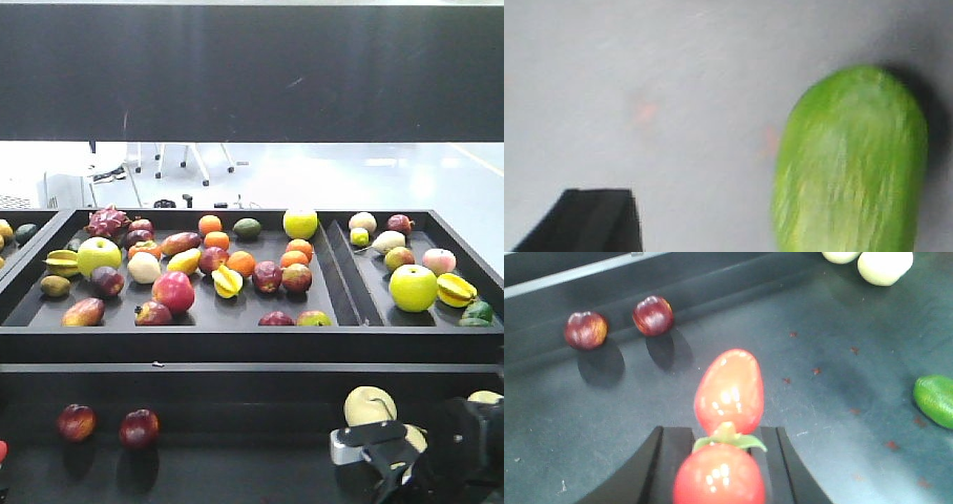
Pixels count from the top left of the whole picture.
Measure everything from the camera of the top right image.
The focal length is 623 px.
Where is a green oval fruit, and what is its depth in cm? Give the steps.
Position in the image: (850, 184)
Edge pixels: (774, 176), (919, 201)
Apparent size = sqrt((919 - 774)^2 + (201 - 176)^2) = 147 px
Physical size: about 4.9 cm
Depth = focal length * physical size / apparent size = 623 * 4.9 / 147 = 20.8 cm
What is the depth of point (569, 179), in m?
0.254
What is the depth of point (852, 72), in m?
0.212
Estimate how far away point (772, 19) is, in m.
0.241
